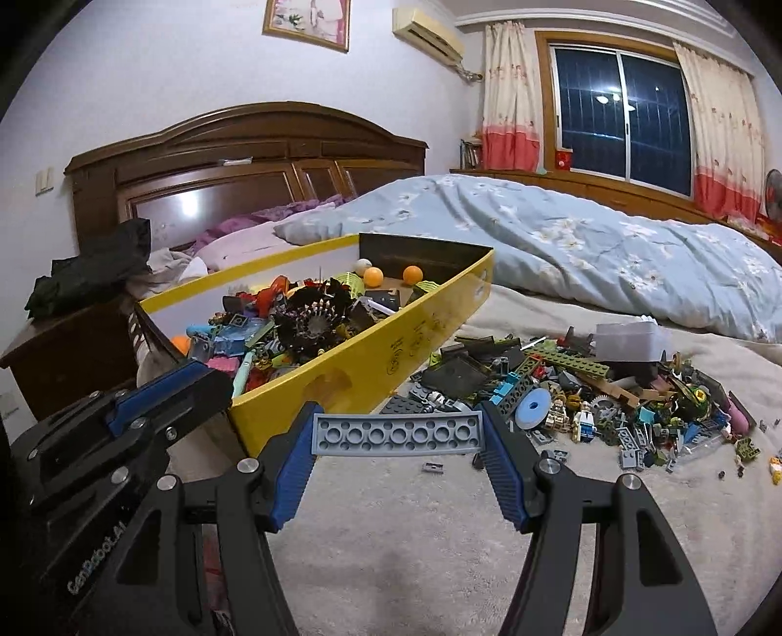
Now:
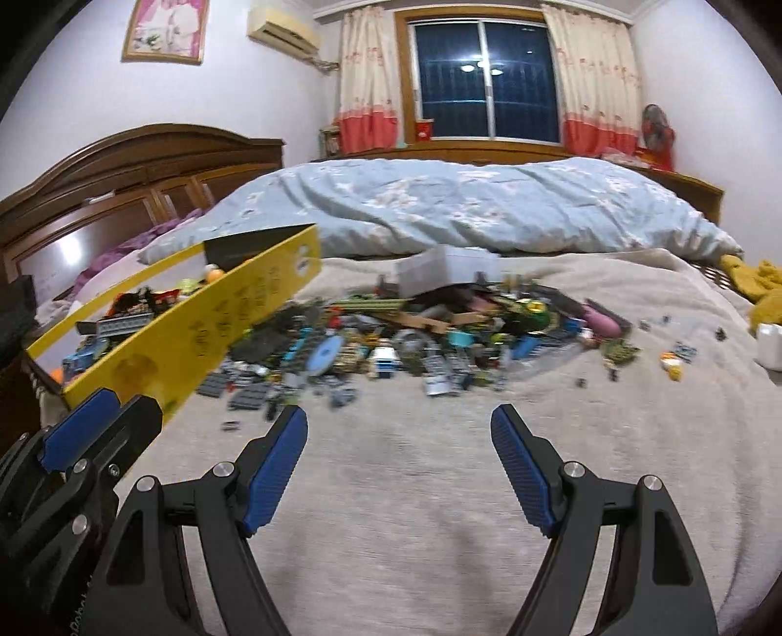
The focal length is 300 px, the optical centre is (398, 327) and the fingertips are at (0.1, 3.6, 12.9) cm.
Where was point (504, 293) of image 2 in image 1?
[675, 373]
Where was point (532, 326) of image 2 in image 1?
[697, 414]
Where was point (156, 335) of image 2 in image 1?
[360, 351]
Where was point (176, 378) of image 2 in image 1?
[363, 396]
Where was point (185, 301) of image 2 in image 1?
[387, 314]
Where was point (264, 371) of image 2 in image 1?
[464, 409]
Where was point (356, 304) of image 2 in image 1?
[556, 357]
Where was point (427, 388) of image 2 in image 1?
[622, 460]
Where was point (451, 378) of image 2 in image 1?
[637, 454]
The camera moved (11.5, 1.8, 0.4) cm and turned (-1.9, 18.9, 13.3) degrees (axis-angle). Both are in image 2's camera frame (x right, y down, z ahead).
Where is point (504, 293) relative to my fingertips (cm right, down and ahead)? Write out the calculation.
Same point in image 1: (675, 373)
Lens distortion: too large to triangulate
Estimated depth ≈ 33.5 cm
Right of the camera ≈ 12.4 cm
Down from the camera ≈ -4.0 cm
From the fingertips = (right, down, depth) - fingertips = (12.4, -4.0, 33.5) - (0.1, 3.6, 12.9) = (12.3, -7.6, 20.6) cm
Would the fingertips close on that exact spot? no
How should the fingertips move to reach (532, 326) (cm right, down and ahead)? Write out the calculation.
Same point in image 1: (697, 414)
Lens distortion: too large to triangulate
Estimated depth ≈ 27.4 cm
Right of the camera ≈ 13.2 cm
Down from the camera ≈ -0.2 cm
From the fingertips = (right, down, depth) - fingertips = (13.2, -0.2, 27.4) - (0.1, 3.6, 12.9) = (13.1, -3.8, 14.5) cm
Would the fingertips close on that exact spot? no
